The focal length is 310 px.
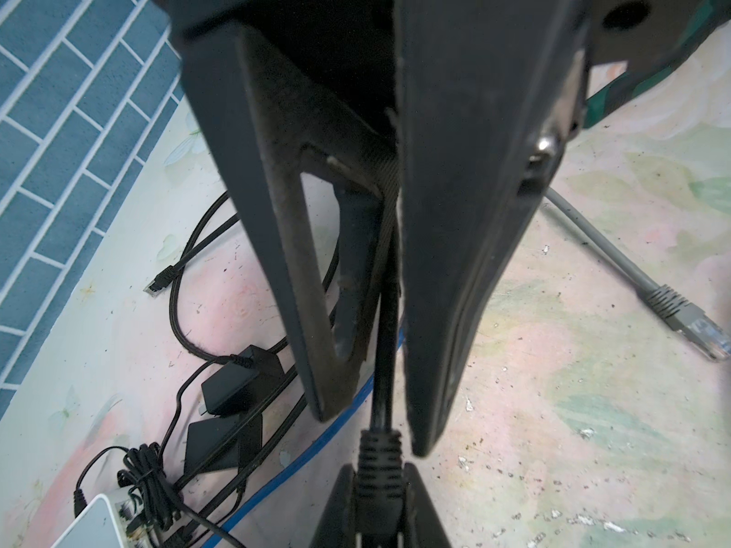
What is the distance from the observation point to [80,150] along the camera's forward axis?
0.458 m

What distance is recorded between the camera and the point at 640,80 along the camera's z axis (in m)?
0.222

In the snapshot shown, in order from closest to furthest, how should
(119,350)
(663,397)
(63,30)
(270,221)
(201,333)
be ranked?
(270,221) → (663,397) → (201,333) → (119,350) → (63,30)

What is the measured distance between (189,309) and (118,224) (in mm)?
235

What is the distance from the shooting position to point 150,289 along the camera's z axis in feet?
1.190

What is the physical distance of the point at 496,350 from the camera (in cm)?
19.7

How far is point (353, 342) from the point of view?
8.7cm

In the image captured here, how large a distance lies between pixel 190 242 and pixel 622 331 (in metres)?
0.408

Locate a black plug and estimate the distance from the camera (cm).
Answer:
(379, 478), 7.4 cm

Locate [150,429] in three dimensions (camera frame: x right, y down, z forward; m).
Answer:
(-0.198, 0.135, 0.281)

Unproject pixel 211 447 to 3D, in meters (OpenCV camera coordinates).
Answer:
(-0.110, 0.117, 0.216)

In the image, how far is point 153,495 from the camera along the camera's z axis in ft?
0.652

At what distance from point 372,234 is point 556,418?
158mm

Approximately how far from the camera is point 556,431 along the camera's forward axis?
166 mm

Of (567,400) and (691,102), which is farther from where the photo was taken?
(691,102)

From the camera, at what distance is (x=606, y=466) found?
0.498ft

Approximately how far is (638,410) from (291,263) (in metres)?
0.201

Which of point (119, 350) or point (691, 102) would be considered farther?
point (119, 350)
